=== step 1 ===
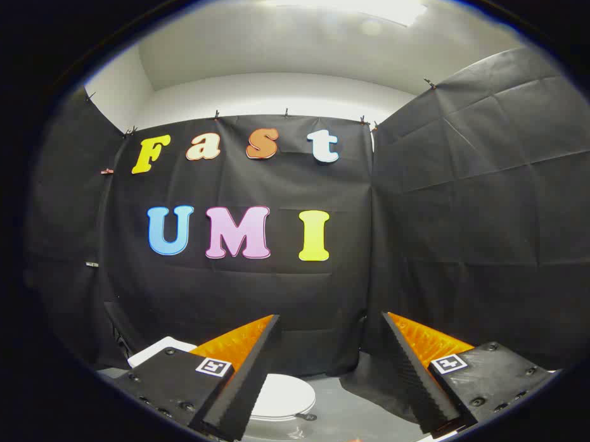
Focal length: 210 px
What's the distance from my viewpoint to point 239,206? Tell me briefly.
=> Somewhere near 1.111 meters.
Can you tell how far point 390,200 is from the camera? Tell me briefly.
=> Roughly 1.011 meters from the viewpoint.
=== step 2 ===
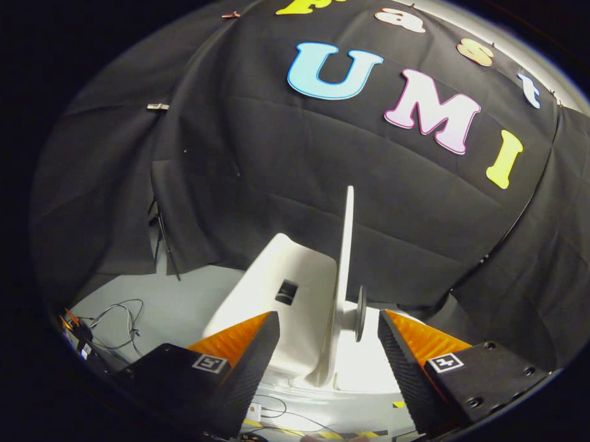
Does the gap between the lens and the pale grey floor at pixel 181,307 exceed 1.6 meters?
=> no
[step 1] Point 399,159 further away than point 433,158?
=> yes
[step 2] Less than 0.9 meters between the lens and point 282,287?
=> yes
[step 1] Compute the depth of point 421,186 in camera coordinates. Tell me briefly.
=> Around 0.820 meters.
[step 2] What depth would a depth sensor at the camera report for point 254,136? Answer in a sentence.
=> It's 0.725 meters away.
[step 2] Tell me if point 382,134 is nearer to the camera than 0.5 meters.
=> no
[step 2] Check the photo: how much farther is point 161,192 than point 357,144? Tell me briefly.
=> About 0.143 meters.
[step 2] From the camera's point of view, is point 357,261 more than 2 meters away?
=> no
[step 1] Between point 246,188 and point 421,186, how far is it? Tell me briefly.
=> Just about 0.905 meters.
